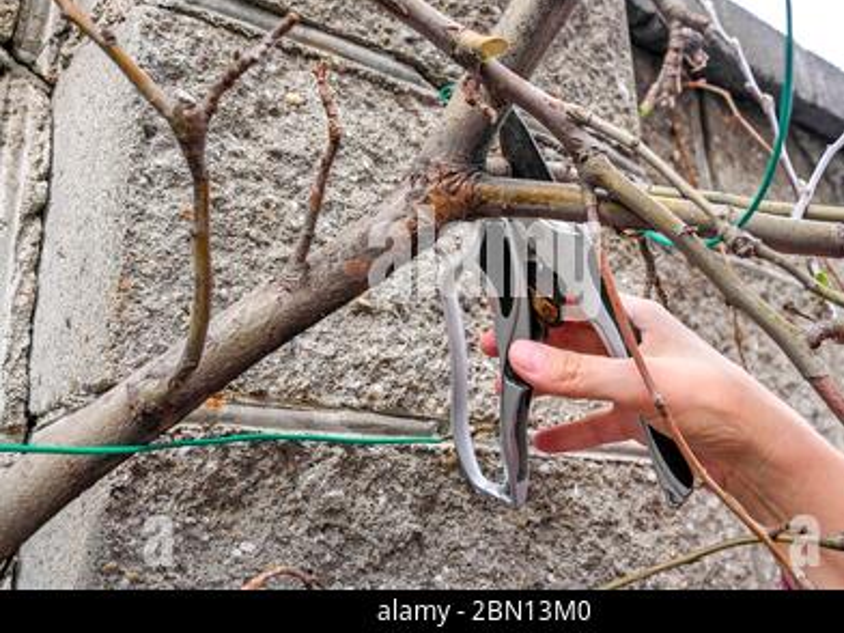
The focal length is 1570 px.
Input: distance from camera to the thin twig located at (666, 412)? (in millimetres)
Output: 662 millimetres.
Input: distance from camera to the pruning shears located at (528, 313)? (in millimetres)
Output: 829 millimetres.
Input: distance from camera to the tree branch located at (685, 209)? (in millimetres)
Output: 738 millimetres.
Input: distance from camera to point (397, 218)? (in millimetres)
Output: 749 millimetres.
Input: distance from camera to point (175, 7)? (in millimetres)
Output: 872 millimetres.
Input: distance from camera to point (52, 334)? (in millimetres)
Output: 866 millimetres.
